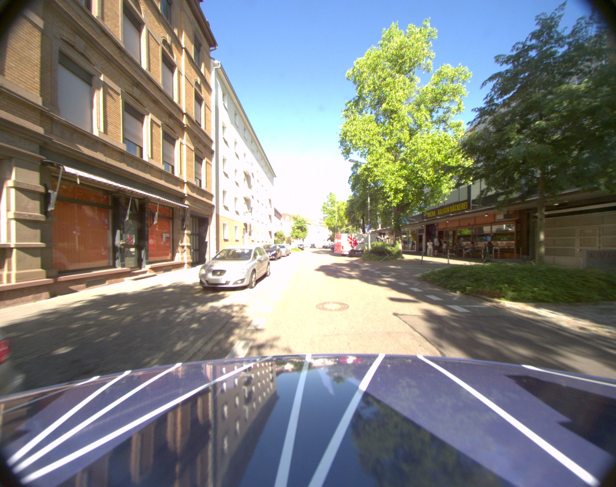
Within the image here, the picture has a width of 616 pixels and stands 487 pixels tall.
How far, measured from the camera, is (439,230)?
22.9 metres

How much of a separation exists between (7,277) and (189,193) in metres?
8.53

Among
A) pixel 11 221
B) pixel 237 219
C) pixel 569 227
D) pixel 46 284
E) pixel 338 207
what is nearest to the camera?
pixel 11 221

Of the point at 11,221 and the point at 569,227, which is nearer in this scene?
the point at 11,221

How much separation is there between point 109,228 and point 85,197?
1261mm

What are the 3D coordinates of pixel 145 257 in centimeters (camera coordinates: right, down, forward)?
(-744, 55, 980)

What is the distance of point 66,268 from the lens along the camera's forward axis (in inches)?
278

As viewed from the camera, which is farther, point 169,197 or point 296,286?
point 169,197

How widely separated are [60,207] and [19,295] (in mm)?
2986

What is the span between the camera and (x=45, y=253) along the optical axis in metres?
6.07

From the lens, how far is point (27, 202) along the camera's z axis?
5.58m

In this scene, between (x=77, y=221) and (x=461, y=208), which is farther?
(x=461, y=208)

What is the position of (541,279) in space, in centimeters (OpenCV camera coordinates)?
(600, 86, 558)

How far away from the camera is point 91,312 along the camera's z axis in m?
5.30

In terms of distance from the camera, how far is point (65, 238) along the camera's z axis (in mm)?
7016

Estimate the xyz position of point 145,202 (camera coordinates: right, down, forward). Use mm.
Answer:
(-7392, -1959, 9739)

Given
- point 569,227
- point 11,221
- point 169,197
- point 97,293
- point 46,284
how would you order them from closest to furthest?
point 11,221 < point 46,284 < point 97,293 < point 169,197 < point 569,227

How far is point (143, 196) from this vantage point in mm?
9148

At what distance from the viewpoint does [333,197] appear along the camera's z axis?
170 ft

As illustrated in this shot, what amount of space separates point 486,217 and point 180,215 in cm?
2183

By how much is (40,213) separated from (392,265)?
16.0 m

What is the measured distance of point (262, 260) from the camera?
8.88 meters

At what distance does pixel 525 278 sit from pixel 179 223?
15.3 metres
